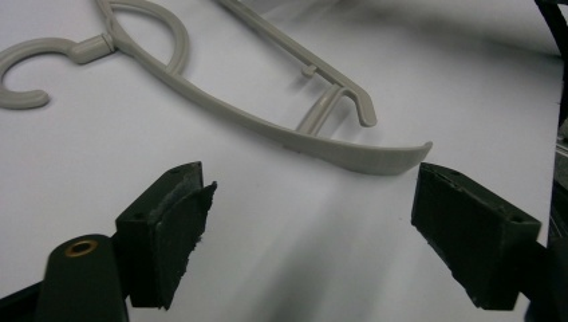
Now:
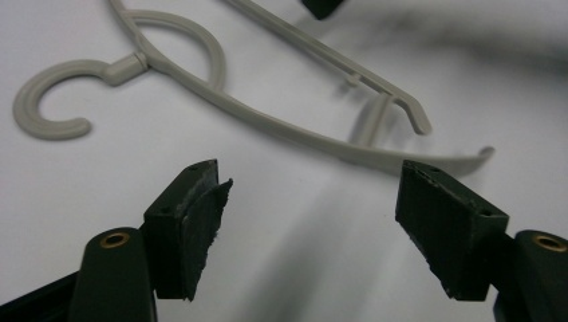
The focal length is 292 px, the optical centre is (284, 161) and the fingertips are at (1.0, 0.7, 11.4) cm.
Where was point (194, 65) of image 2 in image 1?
[159, 49]
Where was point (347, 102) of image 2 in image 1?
[302, 93]
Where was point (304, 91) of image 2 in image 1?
[263, 80]
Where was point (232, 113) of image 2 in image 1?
[193, 100]
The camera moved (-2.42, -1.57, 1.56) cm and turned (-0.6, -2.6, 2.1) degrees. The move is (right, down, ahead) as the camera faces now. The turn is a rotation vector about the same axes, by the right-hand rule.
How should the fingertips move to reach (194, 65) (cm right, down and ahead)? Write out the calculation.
Same point in image 1: (159, 49)
Lens distortion: small, but the parallax is too slight for a reliable depth
Depth ≈ 22.3 cm
Right of the camera = (x - centre x) · depth / focal length = (194 - 284) · 22.3 / 292 = -6.9 cm
Down from the camera = (y - centre y) · depth / focal length = (65 - 161) · 22.3 / 292 = -7.3 cm
Offset = (right, down, depth) - fingertips = (-6.9, -7.3, 22.3) - (1.0, 0.7, 11.4) = (-7.9, -8.0, 10.9) cm
Would closing now pinch that exact spot? no
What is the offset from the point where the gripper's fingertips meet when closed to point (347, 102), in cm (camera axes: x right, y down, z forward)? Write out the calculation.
Same point in image 1: (302, 93)
Lens distortion: small
With the camera's turn undone = (302, 93) rotated by (0.6, 2.6, -2.1) degrees = (313, 89)
Shift in x = 313 - 347 = -34 px
Pixels from centre = 313 - 284 = 29 px
Depth = (focal length · move right - pixels from centre · move ahead) / shift = (292 · (-2.42) - 29 · 1.56) / (-34) = (-706.64 - 45.24) / (-34) = -751.88 / (-34) = 22.1 cm
Right of the camera = (x - centre x) · depth / focal length = (347 - 284) · 22.1 / 292 = 4.8 cm
Down from the camera = (y - centre y) · depth / focal length = (102 - 161) · 22.1 / 292 = -4.5 cm
Offset = (right, down, depth) - fingertips = (4.8, -4.5, 22.1) - (1.0, 0.7, 11.4) = (3.8, -5.2, 10.7) cm
Would closing now pinch that exact spot? no
